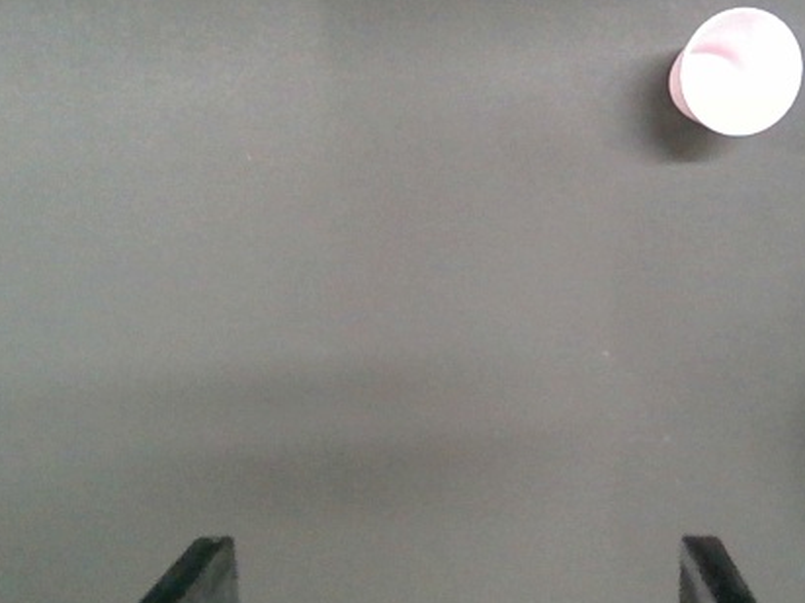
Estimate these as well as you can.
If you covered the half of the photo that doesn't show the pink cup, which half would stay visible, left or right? right
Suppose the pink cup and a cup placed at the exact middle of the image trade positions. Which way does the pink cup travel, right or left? left
